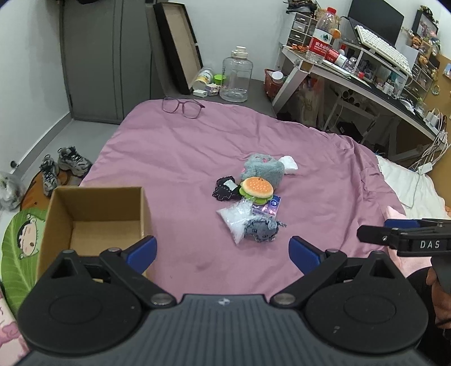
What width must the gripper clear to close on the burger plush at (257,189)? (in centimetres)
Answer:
I'd say 6 cm.
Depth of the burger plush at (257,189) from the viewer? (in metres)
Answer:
Approximately 0.38 m.
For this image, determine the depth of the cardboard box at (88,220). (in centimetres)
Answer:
It's roughly 32 cm from the lens.
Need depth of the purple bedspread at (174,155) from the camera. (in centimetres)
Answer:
Estimated at 48 cm.
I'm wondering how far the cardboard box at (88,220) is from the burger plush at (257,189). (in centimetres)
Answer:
I get 32 cm.
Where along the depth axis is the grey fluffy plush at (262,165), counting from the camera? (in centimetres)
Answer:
Roughly 42 cm.
